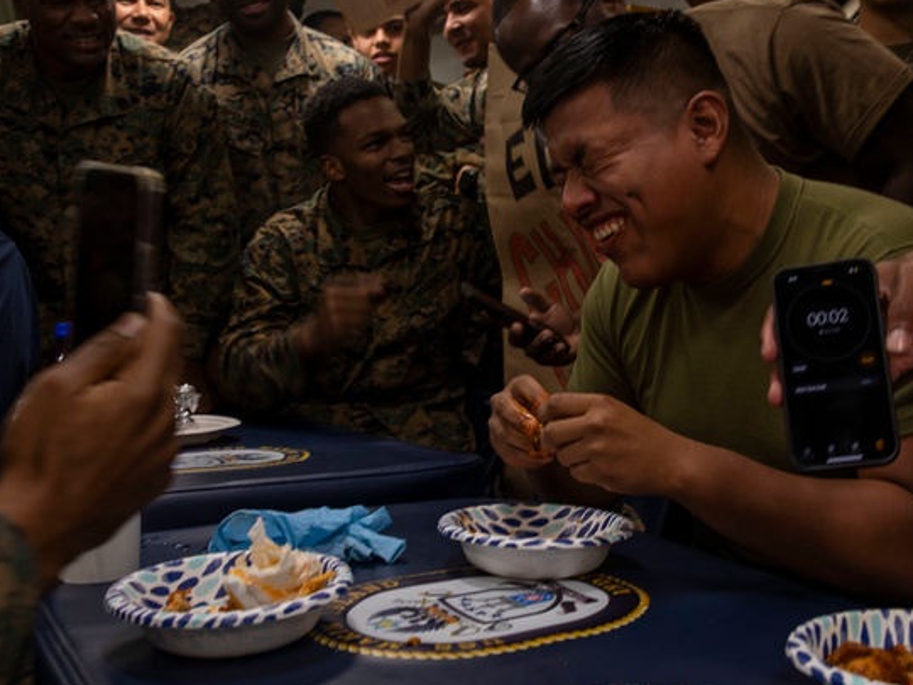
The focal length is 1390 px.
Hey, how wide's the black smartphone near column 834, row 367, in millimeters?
72
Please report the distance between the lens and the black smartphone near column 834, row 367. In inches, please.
37.1
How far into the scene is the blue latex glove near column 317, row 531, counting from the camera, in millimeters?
1152
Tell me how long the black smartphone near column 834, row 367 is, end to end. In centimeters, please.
13.9
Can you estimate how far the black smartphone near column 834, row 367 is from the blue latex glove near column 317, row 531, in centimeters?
46.6
